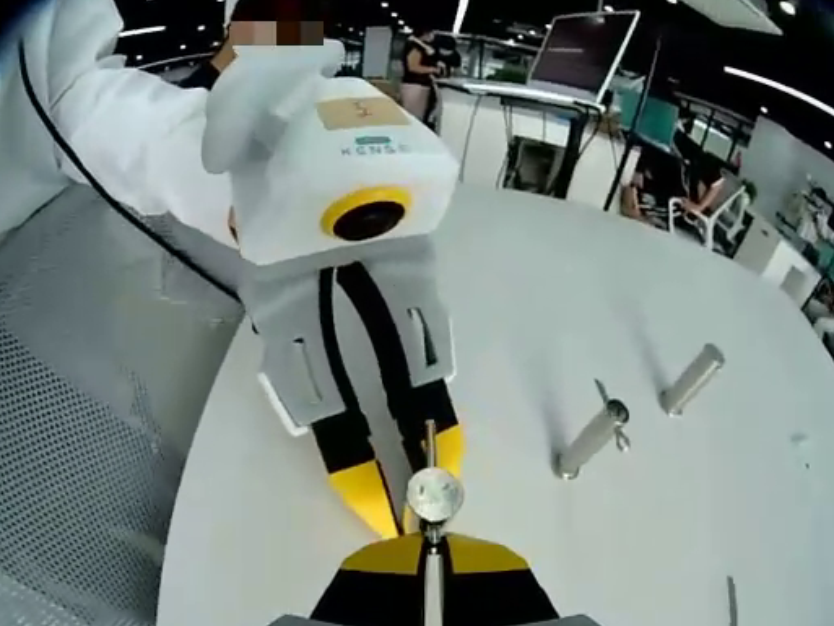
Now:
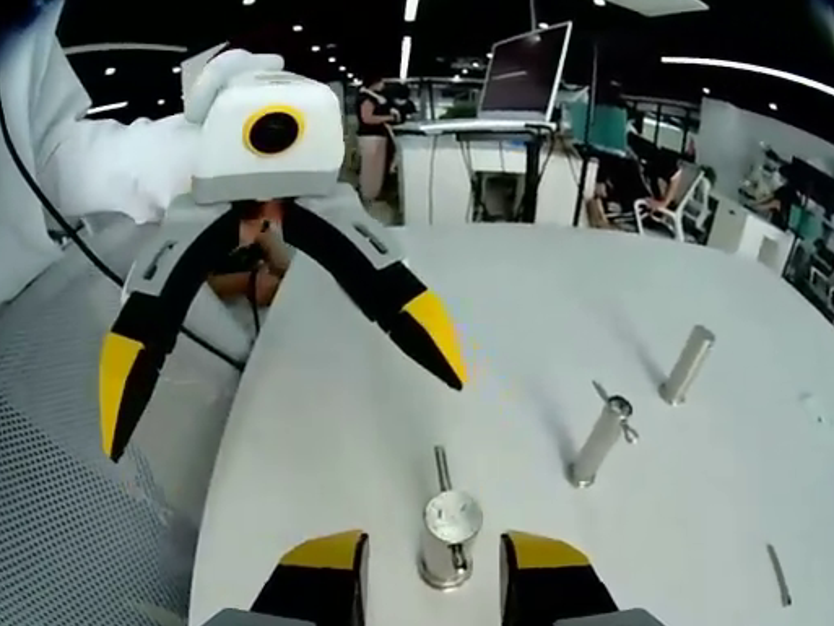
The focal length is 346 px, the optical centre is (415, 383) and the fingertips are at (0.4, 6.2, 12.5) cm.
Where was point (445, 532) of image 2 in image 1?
[425, 509]
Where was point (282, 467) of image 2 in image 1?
[274, 411]
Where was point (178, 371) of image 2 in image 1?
[177, 292]
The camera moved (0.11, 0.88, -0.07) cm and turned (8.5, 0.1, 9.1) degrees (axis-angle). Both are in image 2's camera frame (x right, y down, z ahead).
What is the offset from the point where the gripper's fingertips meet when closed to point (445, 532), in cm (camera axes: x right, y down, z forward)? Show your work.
Same point in image 1: (425, 509)
Lens distortion: too large to triangulate
Depth: about 10.1 cm
Right of the camera: about 0.9 cm
Down from the camera: about 4.7 cm
From the fingertips = (right, down, depth) - fingertips = (0.9, 4.7, 10.1) - (0.4, 6.2, 12.5) = (0.5, -1.5, -2.4) cm
Between the fingers? maybe
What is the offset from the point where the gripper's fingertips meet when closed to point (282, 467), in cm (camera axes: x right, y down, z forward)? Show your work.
Same point in image 1: (274, 411)
Lens distortion: too large to triangulate
Depth: about 19.3 cm
Right of the camera: about -8.0 cm
Down from the camera: about 5.0 cm
From the fingertips = (right, down, depth) - fingertips = (-8.0, 5.0, 19.3) - (0.4, 6.2, 12.5) = (-8.4, -1.2, 6.8) cm
Between the fingers? no
